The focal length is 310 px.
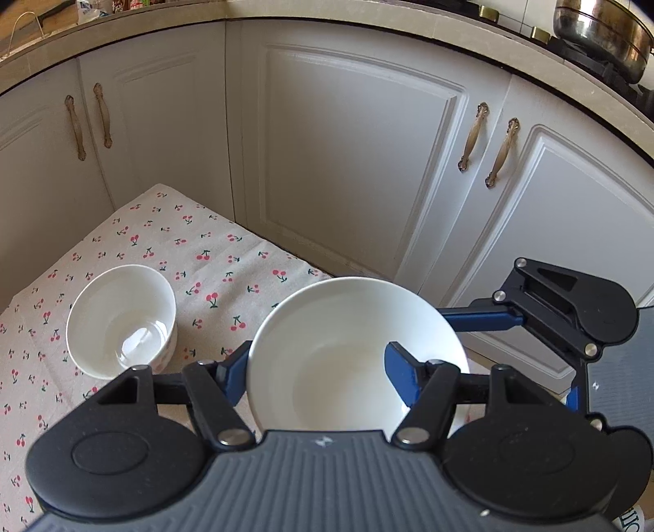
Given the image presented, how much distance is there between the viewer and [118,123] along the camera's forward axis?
0.458 meters

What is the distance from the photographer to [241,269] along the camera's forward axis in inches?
12.08

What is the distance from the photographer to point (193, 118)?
24.89 inches

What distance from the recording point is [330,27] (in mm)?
439

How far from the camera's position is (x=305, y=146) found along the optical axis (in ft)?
2.214

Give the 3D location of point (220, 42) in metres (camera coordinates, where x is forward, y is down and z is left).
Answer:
(0.550, -0.564, 0.251)

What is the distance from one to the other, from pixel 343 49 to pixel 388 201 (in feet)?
1.125

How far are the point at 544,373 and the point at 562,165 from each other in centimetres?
60.7

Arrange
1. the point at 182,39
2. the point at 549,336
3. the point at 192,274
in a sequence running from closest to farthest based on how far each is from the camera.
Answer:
1. the point at 549,336
2. the point at 192,274
3. the point at 182,39

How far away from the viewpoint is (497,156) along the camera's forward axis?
1.399ft

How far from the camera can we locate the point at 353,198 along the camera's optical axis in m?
0.701

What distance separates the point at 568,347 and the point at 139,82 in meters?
0.736

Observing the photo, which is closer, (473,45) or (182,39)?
(473,45)

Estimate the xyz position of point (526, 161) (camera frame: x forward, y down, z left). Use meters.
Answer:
(0.414, -0.195, -0.350)

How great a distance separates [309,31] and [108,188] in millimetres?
533

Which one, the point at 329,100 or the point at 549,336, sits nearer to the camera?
the point at 549,336

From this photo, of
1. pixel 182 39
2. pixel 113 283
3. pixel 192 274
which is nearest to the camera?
pixel 113 283

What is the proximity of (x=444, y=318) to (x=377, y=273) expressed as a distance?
2.205 feet

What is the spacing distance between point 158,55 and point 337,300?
0.648 meters

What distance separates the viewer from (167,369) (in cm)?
23.2

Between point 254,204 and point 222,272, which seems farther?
point 254,204

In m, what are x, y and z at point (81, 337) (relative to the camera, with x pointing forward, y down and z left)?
(0.198, 0.053, 0.209)

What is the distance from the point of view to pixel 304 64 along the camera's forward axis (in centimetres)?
52.6
